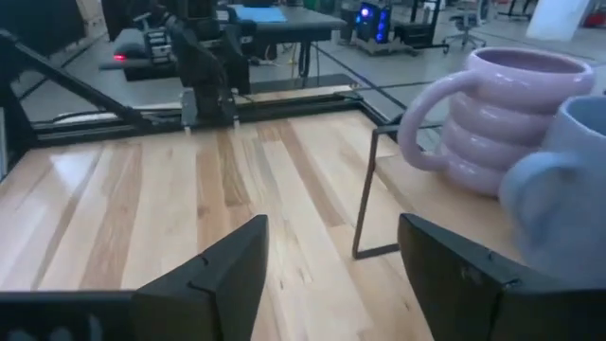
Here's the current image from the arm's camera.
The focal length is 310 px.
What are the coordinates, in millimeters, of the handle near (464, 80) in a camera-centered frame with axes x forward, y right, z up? 220, 115, 66
